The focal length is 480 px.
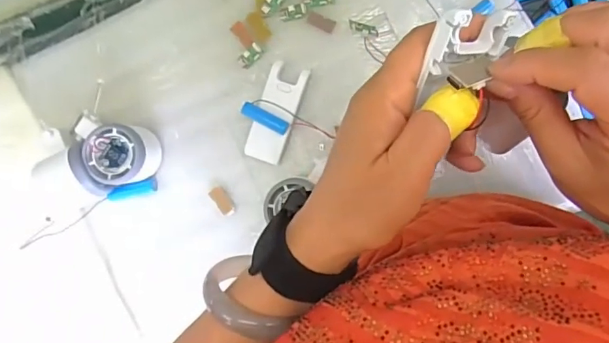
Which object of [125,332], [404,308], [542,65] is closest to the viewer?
[542,65]

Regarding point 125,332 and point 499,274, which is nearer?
point 499,274

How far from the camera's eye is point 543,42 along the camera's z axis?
210 millimetres

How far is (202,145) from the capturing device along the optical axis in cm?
52.3

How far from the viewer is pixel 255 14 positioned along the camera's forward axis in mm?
500

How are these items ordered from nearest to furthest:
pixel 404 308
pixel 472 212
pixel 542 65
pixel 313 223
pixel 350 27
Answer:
pixel 542 65
pixel 404 308
pixel 313 223
pixel 472 212
pixel 350 27

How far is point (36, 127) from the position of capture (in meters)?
0.541

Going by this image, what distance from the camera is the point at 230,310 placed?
278mm

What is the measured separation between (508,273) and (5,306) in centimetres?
53.2

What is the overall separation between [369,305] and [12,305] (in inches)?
18.68

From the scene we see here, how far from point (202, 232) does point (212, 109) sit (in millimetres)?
129

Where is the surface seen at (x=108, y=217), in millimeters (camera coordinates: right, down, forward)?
(-205, 48, 534)

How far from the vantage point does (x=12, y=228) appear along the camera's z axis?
0.536 m

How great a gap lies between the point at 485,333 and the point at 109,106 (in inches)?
17.27

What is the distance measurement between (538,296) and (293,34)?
0.362 metres

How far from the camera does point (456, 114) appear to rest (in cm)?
21.3

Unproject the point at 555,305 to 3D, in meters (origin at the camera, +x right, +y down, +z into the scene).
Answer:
(0.111, 0.059, 0.209)

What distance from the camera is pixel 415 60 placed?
0.226 m

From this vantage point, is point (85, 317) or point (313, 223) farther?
point (85, 317)

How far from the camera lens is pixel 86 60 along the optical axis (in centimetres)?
53.0

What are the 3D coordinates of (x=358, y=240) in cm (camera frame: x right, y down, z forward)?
(2.7, 3.3, 23.5)

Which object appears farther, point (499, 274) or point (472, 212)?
point (472, 212)

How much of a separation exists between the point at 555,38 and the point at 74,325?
54.4cm
